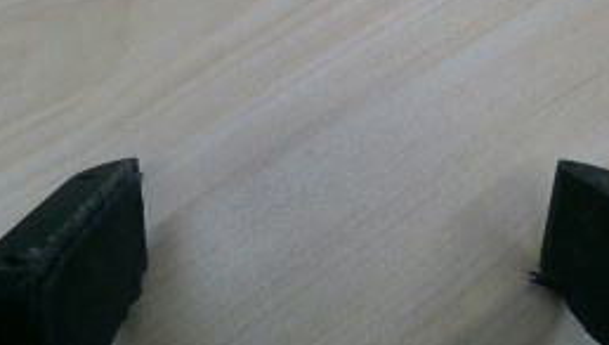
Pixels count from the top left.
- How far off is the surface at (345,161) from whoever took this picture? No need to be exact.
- 14 cm.
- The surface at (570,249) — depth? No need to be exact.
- 9 cm.
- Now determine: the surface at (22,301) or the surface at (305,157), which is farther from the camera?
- The surface at (305,157).
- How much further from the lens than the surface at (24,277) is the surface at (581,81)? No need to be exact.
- 9 cm.
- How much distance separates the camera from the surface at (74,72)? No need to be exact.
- 15 cm.
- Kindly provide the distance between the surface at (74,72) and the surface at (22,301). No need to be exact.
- 10 cm.
